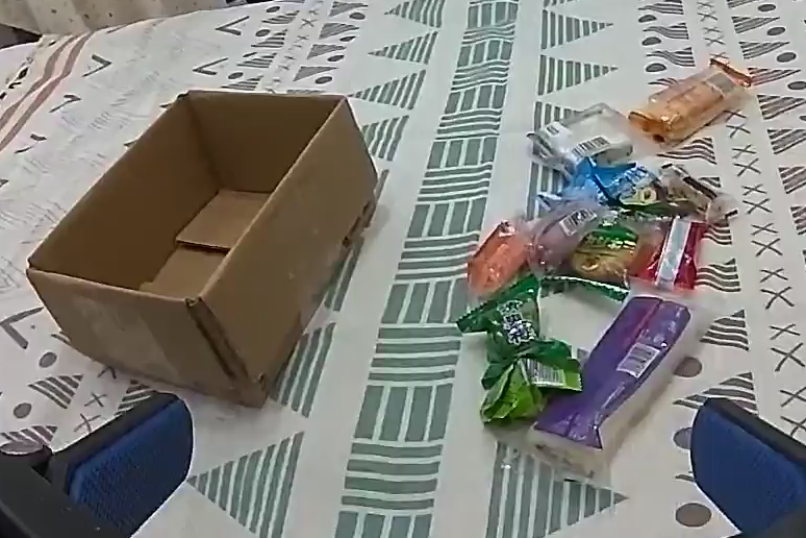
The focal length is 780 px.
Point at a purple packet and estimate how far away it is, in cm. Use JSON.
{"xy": [582, 428], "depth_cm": 37.4}
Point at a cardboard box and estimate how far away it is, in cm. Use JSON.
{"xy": [143, 253], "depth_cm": 54.2}
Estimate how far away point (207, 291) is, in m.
0.392
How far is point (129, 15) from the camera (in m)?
1.173
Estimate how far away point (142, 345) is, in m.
0.434
